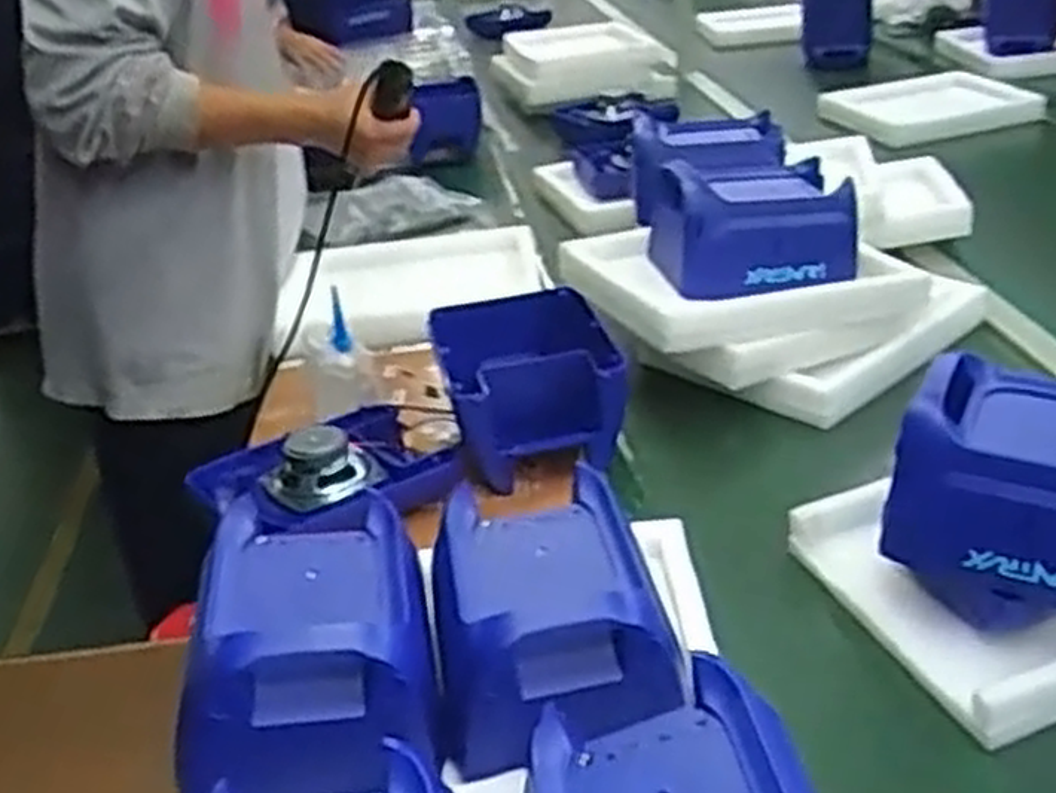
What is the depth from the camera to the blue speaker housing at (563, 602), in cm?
83.1
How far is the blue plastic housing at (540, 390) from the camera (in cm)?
115.9
